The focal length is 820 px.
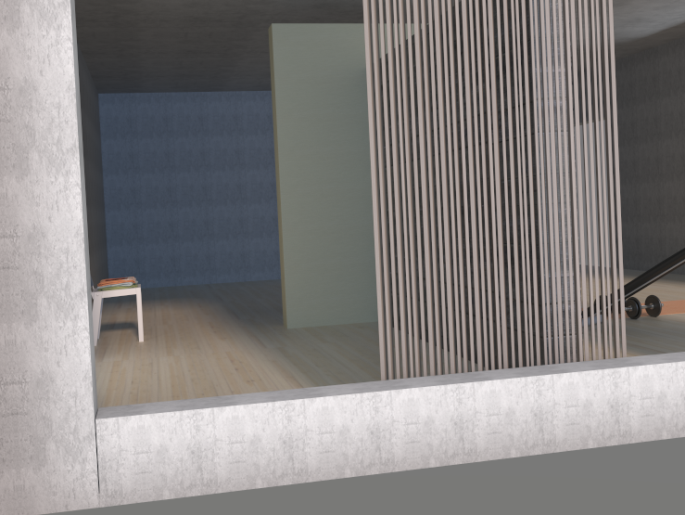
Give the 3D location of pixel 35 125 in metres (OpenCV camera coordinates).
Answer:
(-1.05, -0.45, 2.78)

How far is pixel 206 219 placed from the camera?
38.8 feet

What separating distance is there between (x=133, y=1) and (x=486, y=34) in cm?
426

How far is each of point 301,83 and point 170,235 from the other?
5.51 m

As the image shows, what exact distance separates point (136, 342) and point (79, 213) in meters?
3.76

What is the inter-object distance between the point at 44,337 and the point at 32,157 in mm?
618

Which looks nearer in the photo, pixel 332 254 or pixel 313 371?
pixel 313 371

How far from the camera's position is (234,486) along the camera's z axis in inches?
118

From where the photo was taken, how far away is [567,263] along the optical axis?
4059 millimetres

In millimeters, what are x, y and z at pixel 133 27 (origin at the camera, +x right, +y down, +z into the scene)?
(-1956, -2156, 7627)

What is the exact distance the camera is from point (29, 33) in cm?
277

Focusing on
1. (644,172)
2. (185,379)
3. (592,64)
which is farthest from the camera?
(644,172)

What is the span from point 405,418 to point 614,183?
8832 millimetres

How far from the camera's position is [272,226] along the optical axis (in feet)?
39.6

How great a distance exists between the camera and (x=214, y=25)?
7.72 m

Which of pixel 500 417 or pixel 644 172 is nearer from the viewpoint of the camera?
pixel 500 417

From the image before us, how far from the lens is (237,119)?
11.9 metres

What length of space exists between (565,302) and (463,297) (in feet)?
1.52

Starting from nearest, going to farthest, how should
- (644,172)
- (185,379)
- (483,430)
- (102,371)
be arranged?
1. (483,430)
2. (185,379)
3. (102,371)
4. (644,172)

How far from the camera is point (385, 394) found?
312 centimetres

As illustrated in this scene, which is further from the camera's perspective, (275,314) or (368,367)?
(275,314)

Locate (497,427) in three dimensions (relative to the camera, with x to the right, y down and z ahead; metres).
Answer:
(0.60, 0.66, 3.23)

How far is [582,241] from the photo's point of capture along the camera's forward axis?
3508 millimetres
